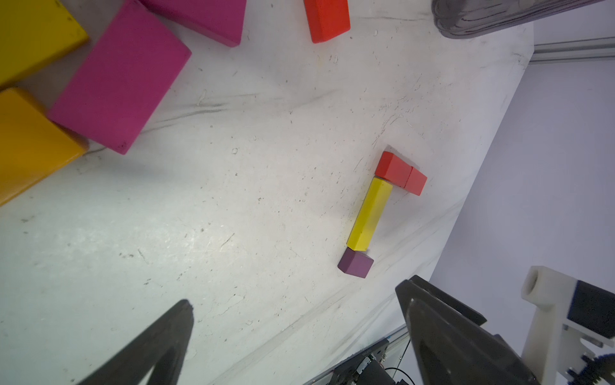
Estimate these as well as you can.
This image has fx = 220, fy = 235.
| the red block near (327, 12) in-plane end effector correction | 0.7 in to the right, then 4.8 in up |
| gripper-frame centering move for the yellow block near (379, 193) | 3.7 in to the right, then 1.4 in down |
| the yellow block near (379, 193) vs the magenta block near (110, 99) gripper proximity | the magenta block |
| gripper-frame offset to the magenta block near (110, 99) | 3.4 in to the left, then 3.1 in up, then 1.6 in forward |
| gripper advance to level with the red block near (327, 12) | 4.8 in |
